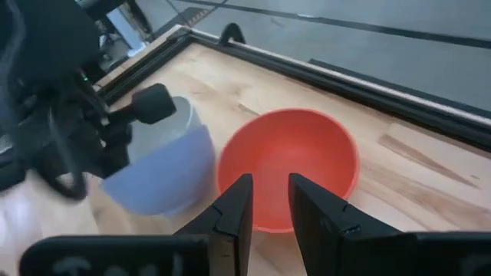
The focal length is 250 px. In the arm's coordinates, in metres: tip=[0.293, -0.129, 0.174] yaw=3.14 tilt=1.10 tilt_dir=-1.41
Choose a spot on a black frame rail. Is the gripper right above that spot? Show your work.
Black frame rail: pixel (468, 130)
Going straight down, the gripper lands: below the image
Gap right in the image ~ 0.190 m
Gap up in the image ~ 0.127 m
Image right, in the arm's axes = (cos(yaw), sin(yaw)) = (cos(3.14), sin(3.14)) = (-1.000, 0.002)
Image up, in the arm's axes = (-sin(yaw), cos(yaw)) = (-0.002, -1.000)
Move = gap right * image right + gap up * image up = 0.190 * (-1.000, 0.002) + 0.127 * (-0.002, -1.000) = (-0.190, -0.127) m
New position = tip + move = (0.293, -0.129) + (-0.190, -0.127) = (0.103, -0.256) m
Length of the move = sqrt((-0.190)**2 + (-0.127)**2) = 0.229 m
Lined up (within 0.02 m)? 0.229 >= 0.02, so no
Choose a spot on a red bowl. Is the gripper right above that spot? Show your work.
Red bowl: pixel (294, 141)
Going straight down, the gripper lands: below the image
Gap right in the image ~ 0.002 m
Gap up in the image ~ 0.155 m
Image right, in the arm's axes = (cos(yaw), sin(yaw)) = (cos(3.14), sin(3.14)) = (-1.000, 0.002)
Image up, in the arm's axes = (-sin(yaw), cos(yaw)) = (-0.002, -1.000)
Move = gap right * image right + gap up * image up = 0.002 * (-1.000, 0.002) + 0.155 * (-0.002, -1.000) = (-0.002, -0.155) m
New position = tip + move = (0.293, -0.129) + (-0.002, -0.155) = (0.291, -0.284) m
Length of the move = sqrt((-0.002)**2 + (-0.155)**2) = 0.155 m
Lined up (within 0.02 m)? 0.155 >= 0.02, so no
